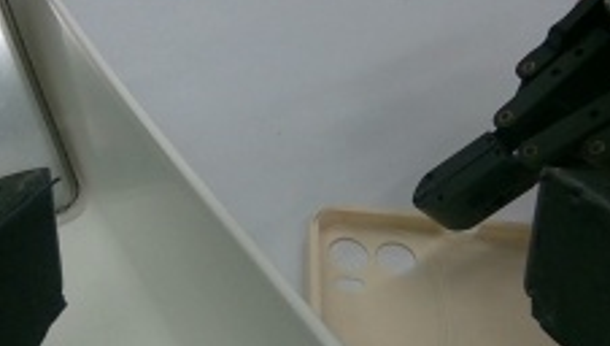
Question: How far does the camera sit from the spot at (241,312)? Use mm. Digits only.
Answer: 151

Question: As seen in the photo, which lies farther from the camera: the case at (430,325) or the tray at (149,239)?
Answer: case

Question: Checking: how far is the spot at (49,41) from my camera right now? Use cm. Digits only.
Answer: 22.3

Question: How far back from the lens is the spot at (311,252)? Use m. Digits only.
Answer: 0.256

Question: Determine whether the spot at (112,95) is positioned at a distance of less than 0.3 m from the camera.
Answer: Yes.

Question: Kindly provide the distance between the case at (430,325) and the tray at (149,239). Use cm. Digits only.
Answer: 11.9

